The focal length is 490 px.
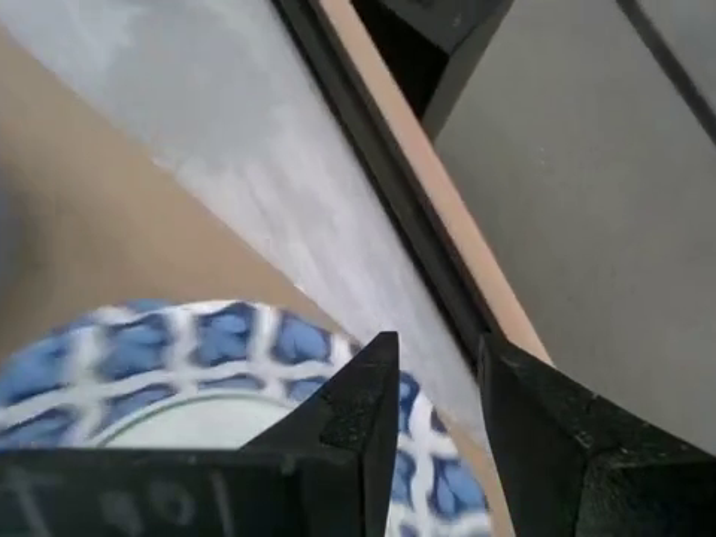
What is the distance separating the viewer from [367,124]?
0.288 meters

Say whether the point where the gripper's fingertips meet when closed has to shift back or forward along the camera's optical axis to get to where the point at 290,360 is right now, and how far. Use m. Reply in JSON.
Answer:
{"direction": "forward", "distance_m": 0.066}

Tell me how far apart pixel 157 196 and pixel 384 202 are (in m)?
0.121

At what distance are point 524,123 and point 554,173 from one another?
0.177 m

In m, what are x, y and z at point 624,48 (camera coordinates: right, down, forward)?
(0.897, -0.741, 1.555)

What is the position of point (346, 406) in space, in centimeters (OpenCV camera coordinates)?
(-0.1, 2.0, 7.1)

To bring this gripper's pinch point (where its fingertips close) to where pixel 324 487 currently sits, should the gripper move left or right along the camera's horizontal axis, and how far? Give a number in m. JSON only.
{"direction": "left", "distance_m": 0.022}

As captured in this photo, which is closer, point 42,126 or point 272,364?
point 272,364

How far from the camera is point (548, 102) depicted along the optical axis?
144.2cm

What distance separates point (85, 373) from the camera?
0.517 ft

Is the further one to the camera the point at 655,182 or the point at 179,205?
the point at 655,182

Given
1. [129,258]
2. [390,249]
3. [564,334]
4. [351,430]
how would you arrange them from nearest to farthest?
[351,430]
[129,258]
[390,249]
[564,334]

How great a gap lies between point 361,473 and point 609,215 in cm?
153.0

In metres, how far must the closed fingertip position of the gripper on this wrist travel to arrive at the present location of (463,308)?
0.162

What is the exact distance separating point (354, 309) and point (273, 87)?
14.2 centimetres

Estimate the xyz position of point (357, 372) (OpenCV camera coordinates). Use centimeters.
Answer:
(0.0, 1.8, 8.3)

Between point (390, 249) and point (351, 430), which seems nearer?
point (351, 430)

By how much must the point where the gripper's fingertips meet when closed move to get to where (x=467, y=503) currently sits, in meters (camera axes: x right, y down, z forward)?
(0.018, 0.060, 0.051)

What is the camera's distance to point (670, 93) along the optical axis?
1541 mm

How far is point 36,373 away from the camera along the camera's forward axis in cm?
15.3

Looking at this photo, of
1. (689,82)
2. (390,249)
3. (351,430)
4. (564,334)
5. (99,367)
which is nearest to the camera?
(351,430)

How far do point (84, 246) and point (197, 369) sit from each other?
0.316ft

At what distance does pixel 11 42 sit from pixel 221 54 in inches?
3.98

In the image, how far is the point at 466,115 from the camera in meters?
1.382

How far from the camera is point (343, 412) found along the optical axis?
0.225 feet

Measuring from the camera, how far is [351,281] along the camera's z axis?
27.1 centimetres

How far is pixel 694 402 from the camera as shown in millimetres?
1281
